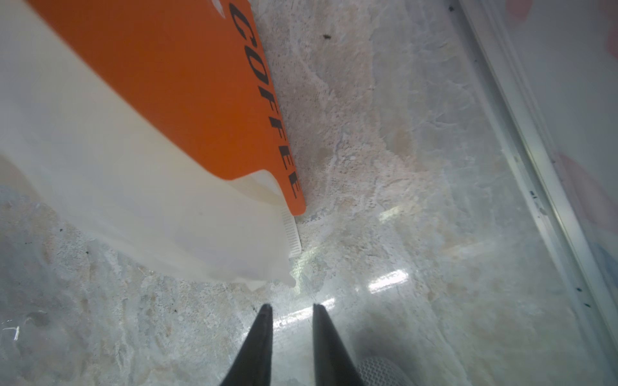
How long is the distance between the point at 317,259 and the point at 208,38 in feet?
0.442

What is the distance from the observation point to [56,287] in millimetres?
229

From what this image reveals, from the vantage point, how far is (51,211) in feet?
0.691

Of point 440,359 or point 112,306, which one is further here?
point 112,306

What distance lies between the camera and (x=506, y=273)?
0.132 m

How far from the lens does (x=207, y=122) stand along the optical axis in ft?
0.204

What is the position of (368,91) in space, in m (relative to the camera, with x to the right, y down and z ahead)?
(0.046, -0.058, 0.131)

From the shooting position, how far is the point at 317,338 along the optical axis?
0.077 m

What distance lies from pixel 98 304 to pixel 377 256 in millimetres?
272

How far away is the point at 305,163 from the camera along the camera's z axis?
147 millimetres

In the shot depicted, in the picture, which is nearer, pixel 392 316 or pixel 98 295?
pixel 392 316

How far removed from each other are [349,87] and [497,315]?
0.164 meters

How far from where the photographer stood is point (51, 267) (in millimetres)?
226

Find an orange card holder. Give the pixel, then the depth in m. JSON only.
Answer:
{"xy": [167, 83], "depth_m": 0.053}

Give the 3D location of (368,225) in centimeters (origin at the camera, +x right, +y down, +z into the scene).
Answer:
(5.1, 2.1, 14.5)

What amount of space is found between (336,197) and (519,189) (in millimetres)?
102

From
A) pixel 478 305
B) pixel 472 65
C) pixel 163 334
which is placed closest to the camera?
pixel 472 65

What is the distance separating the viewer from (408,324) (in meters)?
0.151
